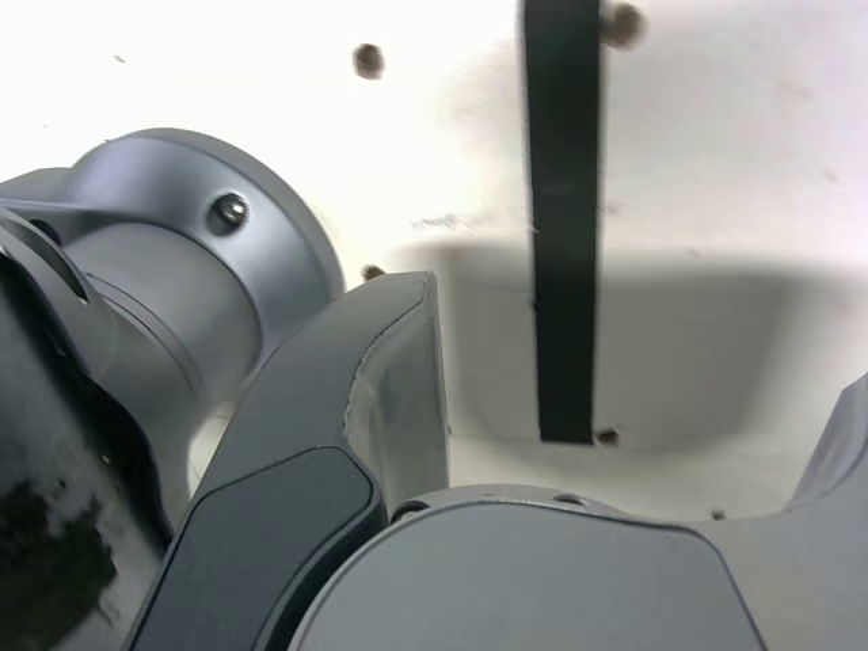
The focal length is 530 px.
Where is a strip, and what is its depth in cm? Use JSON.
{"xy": [560, 216], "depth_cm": 15.4}
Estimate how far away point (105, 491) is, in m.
0.120
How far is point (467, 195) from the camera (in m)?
0.157
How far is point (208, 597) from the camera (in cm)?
5.9
